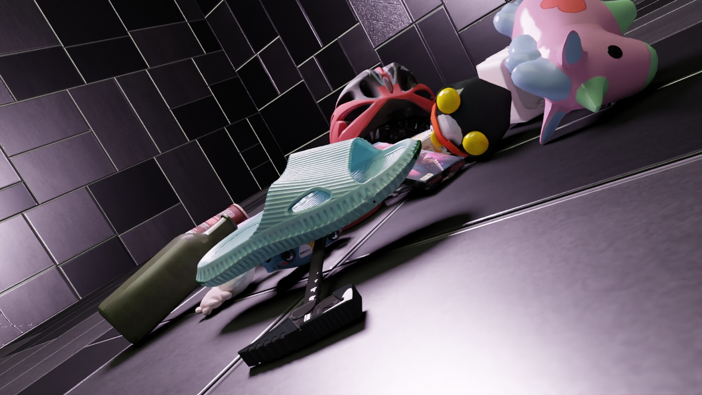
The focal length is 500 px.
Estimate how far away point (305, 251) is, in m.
0.57
